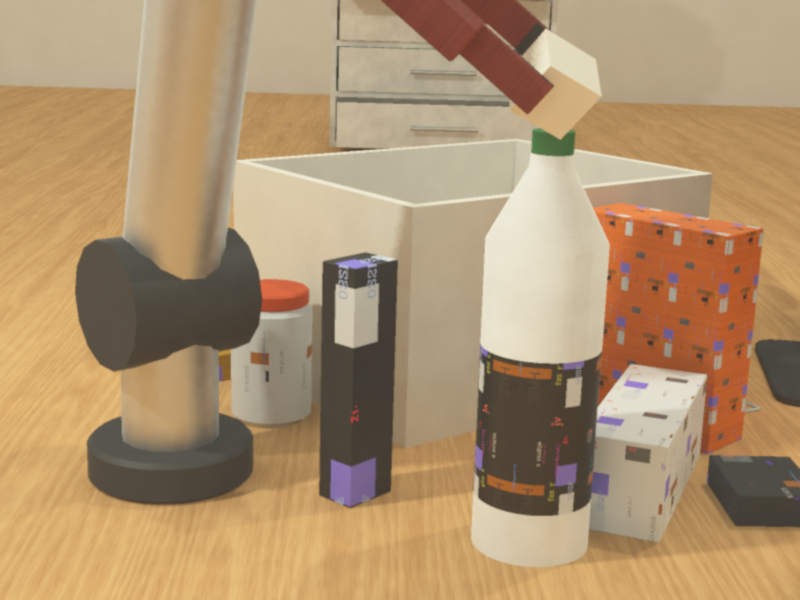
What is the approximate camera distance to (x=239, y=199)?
130.7 cm

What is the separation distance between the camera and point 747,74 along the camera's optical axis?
430.9cm

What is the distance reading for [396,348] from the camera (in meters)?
1.12

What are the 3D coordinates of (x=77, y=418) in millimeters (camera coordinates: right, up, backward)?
(-303, -111, -1183)

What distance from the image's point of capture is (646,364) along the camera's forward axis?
1.17m

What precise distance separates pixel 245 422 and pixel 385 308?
0.26 metres

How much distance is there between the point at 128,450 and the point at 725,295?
528 mm

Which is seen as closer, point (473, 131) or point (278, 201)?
point (278, 201)

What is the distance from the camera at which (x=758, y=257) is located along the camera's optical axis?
1134mm

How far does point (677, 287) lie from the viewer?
113.5cm

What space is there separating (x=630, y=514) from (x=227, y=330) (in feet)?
1.14

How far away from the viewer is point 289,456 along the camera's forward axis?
1.11 m

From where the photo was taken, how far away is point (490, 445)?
35.79 inches

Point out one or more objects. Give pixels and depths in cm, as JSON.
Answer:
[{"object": "bottle", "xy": [540, 365], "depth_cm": 87.6}, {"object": "jar", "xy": [275, 360], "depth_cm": 115.2}]

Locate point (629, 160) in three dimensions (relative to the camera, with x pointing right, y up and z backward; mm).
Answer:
(254, 154, -1394)

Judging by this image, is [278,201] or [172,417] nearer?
[172,417]

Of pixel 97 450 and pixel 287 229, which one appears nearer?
pixel 97 450

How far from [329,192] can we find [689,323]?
35.0cm
